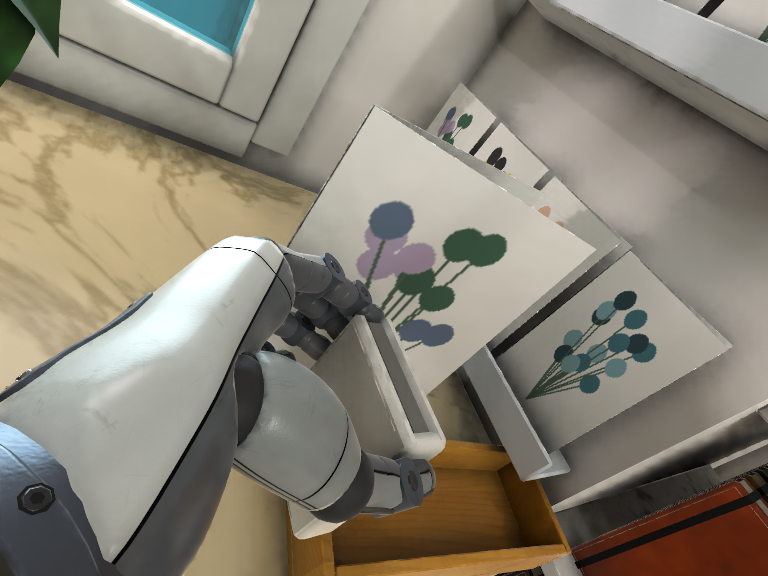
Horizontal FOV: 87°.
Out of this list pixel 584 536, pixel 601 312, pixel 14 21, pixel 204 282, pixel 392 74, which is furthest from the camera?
pixel 392 74

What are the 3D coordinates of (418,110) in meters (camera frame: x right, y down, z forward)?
(0.056, -0.290, 0.660)

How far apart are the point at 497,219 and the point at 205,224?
1.151ft

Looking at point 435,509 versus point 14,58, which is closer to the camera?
point 14,58

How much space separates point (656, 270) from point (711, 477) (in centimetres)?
81.4

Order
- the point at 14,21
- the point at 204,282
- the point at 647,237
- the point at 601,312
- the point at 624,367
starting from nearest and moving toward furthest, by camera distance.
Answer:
the point at 204,282, the point at 14,21, the point at 624,367, the point at 601,312, the point at 647,237

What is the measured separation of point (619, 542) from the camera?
444mm

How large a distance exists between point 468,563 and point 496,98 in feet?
1.89

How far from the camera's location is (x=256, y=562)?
269 mm

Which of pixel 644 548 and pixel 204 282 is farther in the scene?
pixel 644 548

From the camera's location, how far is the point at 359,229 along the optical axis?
0.24 meters

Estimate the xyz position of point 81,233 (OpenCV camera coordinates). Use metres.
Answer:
(-0.272, -0.049, 0.363)

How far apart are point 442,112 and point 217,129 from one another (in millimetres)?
319

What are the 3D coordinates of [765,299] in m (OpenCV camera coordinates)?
(0.310, 0.009, 0.328)

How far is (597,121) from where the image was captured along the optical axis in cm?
46.7

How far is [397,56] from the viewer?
1.921 feet

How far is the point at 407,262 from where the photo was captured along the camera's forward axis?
0.879ft

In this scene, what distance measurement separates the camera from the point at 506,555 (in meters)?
0.33

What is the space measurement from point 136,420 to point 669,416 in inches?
16.95

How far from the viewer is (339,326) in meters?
0.21

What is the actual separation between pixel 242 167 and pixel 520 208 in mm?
473

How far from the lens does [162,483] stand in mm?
66

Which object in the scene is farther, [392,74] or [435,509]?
[392,74]
